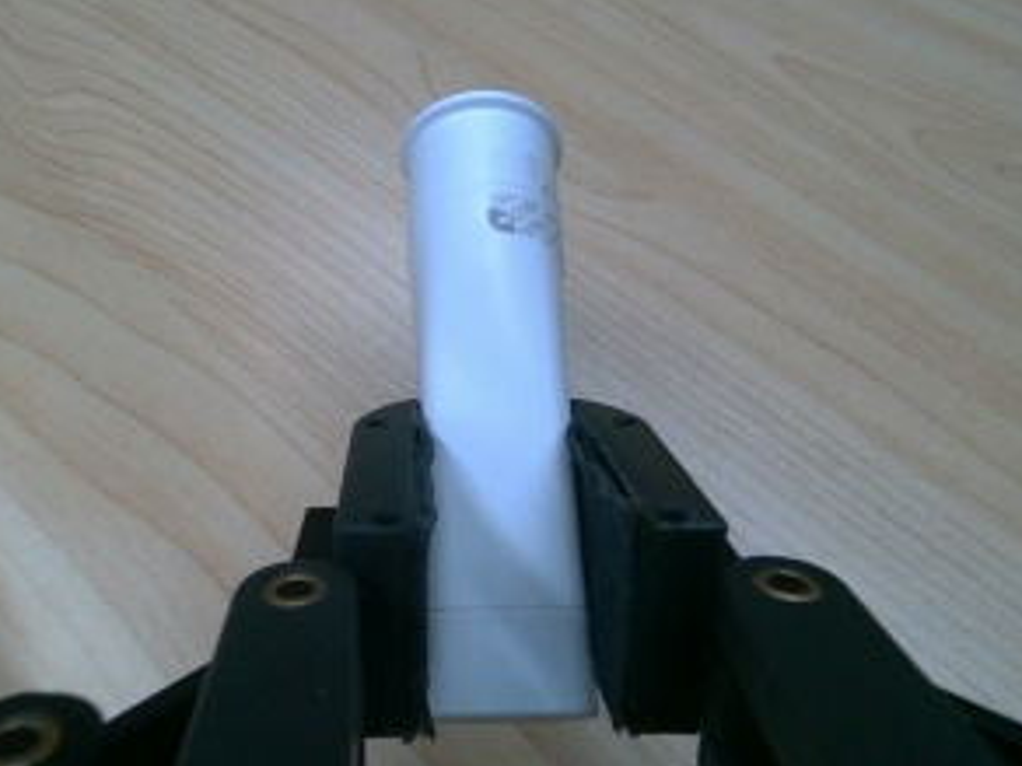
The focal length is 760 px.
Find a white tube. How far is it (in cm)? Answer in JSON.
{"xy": [509, 645], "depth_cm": 8.6}
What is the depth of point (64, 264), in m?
0.175
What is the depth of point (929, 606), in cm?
13.0
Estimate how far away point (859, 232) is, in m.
0.169
